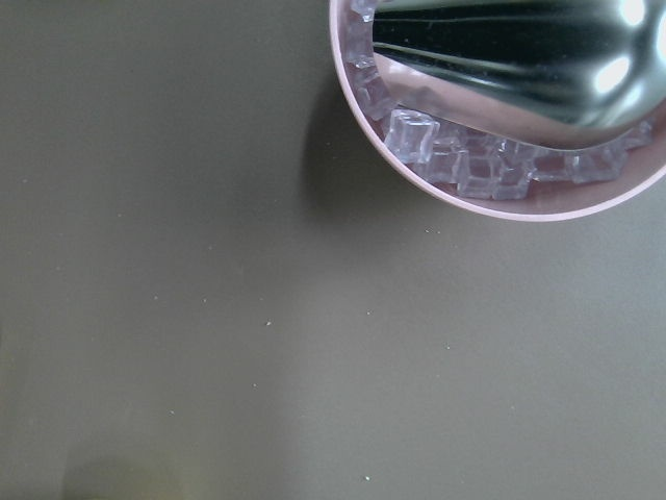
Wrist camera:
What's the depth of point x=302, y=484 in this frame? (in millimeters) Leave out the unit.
331

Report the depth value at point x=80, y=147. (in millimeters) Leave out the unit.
326

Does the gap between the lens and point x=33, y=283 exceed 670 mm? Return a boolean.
False

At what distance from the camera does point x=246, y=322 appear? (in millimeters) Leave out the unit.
330

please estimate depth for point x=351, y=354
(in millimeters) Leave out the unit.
332

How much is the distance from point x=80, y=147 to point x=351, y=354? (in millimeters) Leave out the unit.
232

